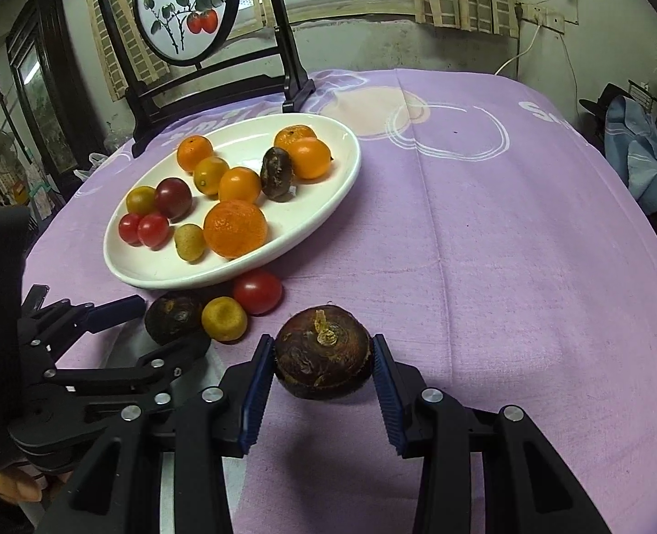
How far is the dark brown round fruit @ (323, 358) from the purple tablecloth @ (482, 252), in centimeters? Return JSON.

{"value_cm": 13.3}

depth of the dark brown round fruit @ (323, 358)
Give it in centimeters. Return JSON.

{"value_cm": 10.4}

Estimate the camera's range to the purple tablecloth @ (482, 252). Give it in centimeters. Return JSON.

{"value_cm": 17.0}

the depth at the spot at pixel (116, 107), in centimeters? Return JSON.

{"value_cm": 100.7}

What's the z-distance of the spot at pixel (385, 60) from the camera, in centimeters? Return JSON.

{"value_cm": 80.5}

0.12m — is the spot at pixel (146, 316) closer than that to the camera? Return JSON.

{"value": false}

